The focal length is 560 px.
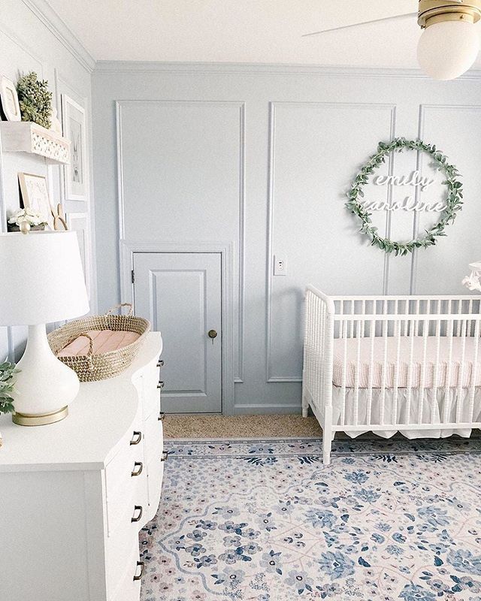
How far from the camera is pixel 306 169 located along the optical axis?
3.68 metres

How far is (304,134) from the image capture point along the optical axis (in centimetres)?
365

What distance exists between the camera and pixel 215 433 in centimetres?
358

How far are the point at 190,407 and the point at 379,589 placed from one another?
2.00 m

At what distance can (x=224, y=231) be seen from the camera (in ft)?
12.2

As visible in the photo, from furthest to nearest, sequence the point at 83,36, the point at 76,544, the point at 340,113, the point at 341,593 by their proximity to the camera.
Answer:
the point at 340,113
the point at 83,36
the point at 341,593
the point at 76,544

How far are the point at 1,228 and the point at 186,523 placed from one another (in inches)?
59.8

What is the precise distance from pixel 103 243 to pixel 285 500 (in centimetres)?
200

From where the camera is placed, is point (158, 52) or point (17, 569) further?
point (158, 52)

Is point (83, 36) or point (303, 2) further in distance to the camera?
point (83, 36)

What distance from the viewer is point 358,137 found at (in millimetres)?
3674

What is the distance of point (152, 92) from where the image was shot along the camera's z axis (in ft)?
11.7

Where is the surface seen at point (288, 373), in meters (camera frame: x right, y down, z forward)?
(0.34, 0.51, 3.91)

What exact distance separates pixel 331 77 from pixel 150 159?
4.20 ft

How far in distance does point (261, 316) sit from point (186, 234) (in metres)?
0.75

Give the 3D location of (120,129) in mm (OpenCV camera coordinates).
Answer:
(-768, -1096, 3582)

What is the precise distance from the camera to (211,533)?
249cm

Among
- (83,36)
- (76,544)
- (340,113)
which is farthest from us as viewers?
(340,113)

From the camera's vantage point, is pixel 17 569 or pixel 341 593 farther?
pixel 341 593

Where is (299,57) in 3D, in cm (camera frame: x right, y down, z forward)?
(36, -147, 338)

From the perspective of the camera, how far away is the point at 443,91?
3660 mm

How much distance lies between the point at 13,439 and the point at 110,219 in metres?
2.30

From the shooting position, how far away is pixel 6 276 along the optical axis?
1492mm
